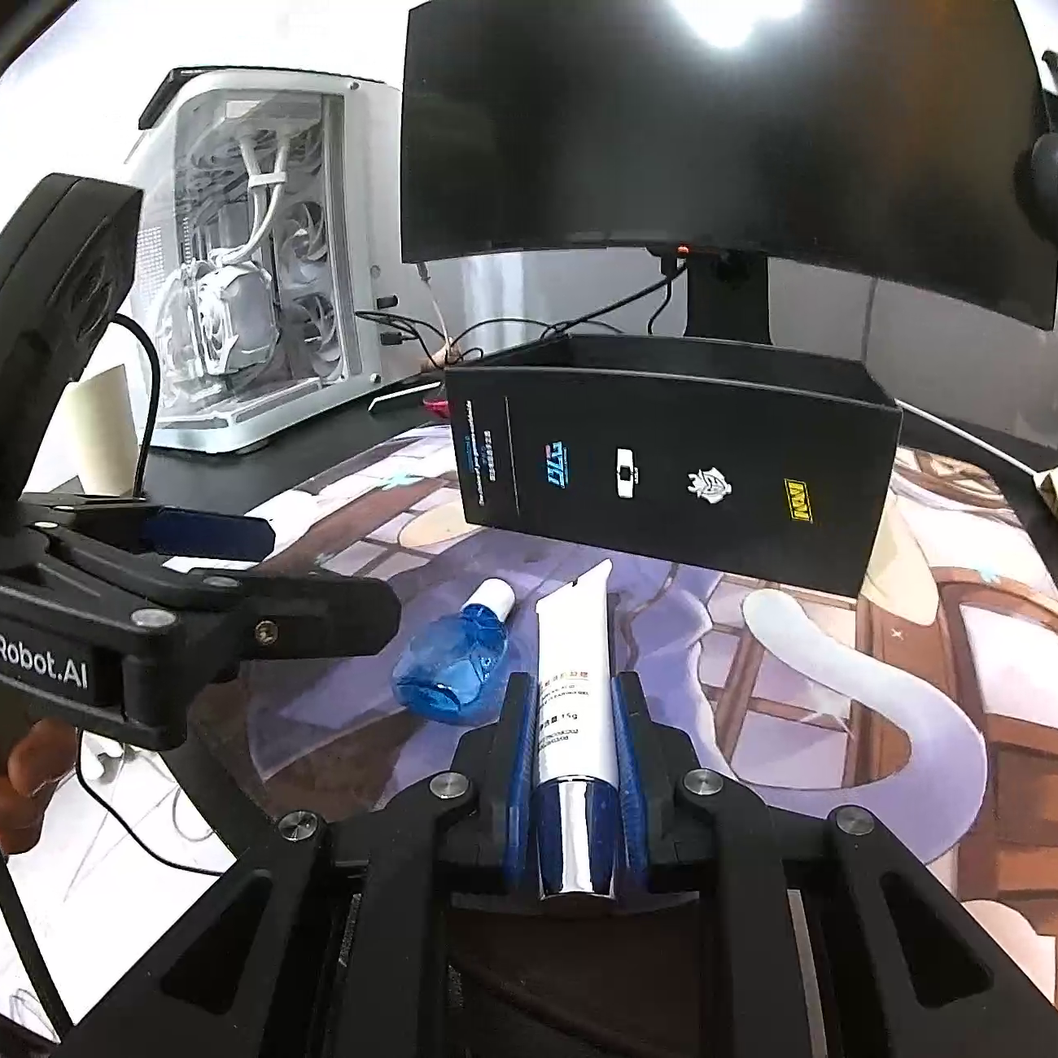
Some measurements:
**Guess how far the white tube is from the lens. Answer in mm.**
125 mm.

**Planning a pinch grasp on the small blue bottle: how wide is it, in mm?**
30 mm.

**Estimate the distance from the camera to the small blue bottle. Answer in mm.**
141 mm.

